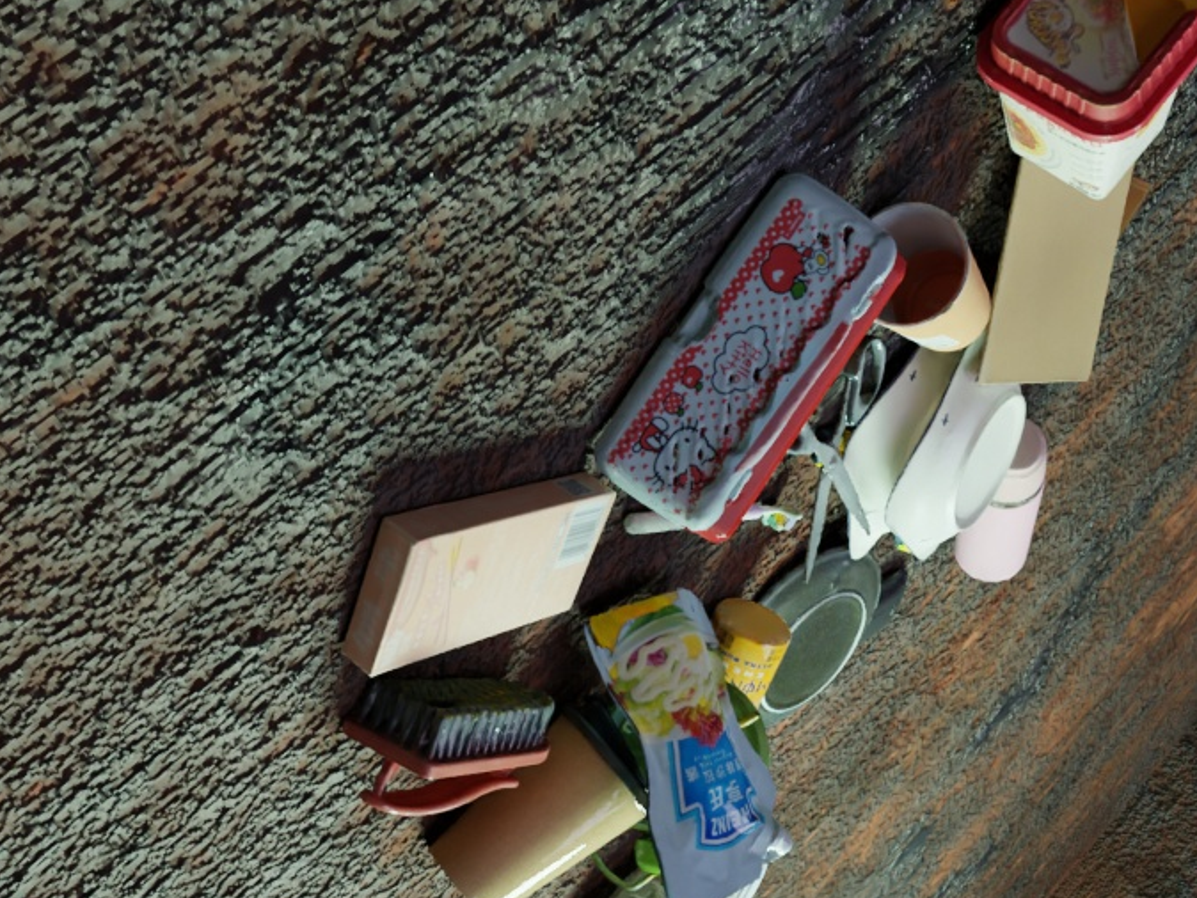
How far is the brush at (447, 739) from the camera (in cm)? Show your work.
Edge pixels: (342, 727), (549, 727)
Actual size across the line of sight ~ 11.7 cm
Apparent size = 549 - 342 = 207 px
Focal length ~ 1630 px
Depth = focal length * actual size / apparent size = 1630 * 11.7 / 207 = 92.1 cm
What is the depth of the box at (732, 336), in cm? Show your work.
Edge pixels: (850, 204), (632, 531)
Actual size across the line of sight ~ 22.2 cm
Apparent size = sqrt((850 - 632)**2 + (531 - 204)**2) = 393 px
Depth = focal length * actual size / apparent size = 1630 * 22.2 / 393 = 92.1 cm
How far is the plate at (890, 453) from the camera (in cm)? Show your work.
Edge pixels: (939, 351), (852, 557)
Actual size across the line of sight ~ 16.5 cm
Apparent size = sqrt((939 - 852)**2 + (557 - 351)**2) = 224 px
Depth = focal length * actual size / apparent size = 1630 * 16.5 / 224 = 120.1 cm
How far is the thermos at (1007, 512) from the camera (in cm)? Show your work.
Edge pixels: (1046, 436), (963, 572)
Actual size across the line of sight ~ 13.5 cm
Apparent size = sqrt((1046 - 963)**2 + (572 - 436)**2) = 159 px
Depth = focal length * actual size / apparent size = 1630 * 13.5 / 159 = 138.4 cm
